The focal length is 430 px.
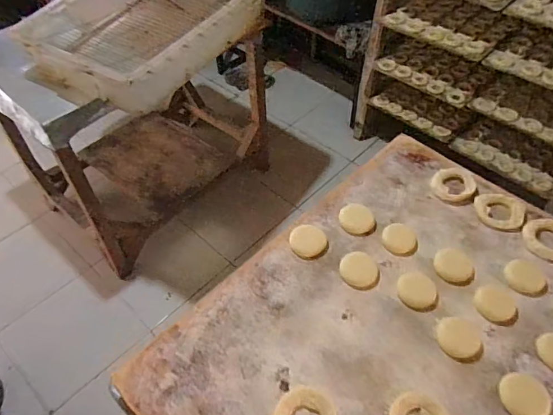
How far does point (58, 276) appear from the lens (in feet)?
5.647

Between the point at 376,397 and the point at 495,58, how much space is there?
137.8 cm

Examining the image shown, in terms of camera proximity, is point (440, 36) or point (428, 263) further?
point (440, 36)

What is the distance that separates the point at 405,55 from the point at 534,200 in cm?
77.6

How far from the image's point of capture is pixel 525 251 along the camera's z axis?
61.8cm

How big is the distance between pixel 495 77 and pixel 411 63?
33.1 centimetres

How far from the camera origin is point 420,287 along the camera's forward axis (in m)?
0.581

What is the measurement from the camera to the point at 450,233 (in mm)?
638

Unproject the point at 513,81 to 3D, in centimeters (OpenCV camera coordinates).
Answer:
(87.7, -46.4, 164.1)

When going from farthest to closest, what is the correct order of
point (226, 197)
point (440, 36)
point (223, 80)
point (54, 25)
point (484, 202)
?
point (223, 80)
point (226, 197)
point (440, 36)
point (54, 25)
point (484, 202)

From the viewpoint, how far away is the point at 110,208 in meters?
1.713

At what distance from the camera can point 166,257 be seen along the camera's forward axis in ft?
5.722

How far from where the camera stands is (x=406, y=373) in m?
0.510

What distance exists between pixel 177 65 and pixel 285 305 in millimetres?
849

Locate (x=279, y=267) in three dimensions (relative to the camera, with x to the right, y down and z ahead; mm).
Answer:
(4, 85, 606)

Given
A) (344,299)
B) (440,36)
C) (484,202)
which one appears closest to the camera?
(344,299)

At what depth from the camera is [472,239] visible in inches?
24.93

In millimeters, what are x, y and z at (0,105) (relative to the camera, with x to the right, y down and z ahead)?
(-860, -314, 1347)

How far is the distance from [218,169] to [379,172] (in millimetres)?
1298

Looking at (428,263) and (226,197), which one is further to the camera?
(226,197)

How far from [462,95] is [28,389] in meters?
1.892

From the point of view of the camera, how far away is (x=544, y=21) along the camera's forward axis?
131.5 cm

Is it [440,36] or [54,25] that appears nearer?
[54,25]
